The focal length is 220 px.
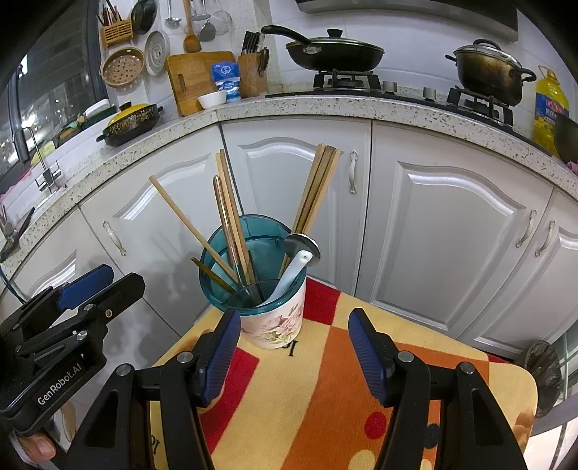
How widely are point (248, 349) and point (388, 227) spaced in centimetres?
43.7

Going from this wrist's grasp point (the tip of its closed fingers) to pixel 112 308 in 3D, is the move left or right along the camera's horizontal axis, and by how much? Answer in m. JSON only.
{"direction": "left", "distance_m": 0.108}

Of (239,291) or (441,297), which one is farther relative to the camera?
(441,297)

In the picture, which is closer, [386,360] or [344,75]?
[386,360]

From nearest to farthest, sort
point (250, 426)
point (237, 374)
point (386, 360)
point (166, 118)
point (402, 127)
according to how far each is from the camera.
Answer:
point (386, 360) < point (250, 426) < point (237, 374) < point (402, 127) < point (166, 118)

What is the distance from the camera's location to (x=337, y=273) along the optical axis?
2.477 feet

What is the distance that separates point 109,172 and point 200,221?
13.53 inches

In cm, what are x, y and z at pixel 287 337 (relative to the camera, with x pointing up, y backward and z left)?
(-10.5, -27.5, 0.5)

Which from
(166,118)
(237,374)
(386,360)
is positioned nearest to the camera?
(386,360)

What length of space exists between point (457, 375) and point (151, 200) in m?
0.63

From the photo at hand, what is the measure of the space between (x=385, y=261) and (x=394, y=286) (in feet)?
0.35

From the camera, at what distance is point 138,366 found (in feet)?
1.82

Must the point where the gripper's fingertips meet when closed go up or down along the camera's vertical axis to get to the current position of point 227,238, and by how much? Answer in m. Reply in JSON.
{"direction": "up", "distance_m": 0.058}

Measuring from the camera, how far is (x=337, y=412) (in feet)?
0.71

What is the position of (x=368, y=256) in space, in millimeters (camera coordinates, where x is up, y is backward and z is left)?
(-1, -629, -227)

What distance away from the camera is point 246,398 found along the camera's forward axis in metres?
0.24

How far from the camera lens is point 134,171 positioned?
16.04 inches

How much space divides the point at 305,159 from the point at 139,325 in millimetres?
669

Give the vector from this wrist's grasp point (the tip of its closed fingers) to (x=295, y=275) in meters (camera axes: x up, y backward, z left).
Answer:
(0.017, -0.097, -0.003)

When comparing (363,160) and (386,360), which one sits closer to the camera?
(386,360)

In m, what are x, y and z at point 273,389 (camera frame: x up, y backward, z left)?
(-0.169, -0.246, 0.022)

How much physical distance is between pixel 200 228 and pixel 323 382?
0.59 metres

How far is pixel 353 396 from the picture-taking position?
0.23 meters

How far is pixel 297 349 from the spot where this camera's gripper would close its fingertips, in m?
0.18

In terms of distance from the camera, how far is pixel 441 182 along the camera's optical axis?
1.208 feet

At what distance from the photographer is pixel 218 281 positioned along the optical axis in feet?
0.81

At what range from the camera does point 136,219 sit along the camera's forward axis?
0.46 meters
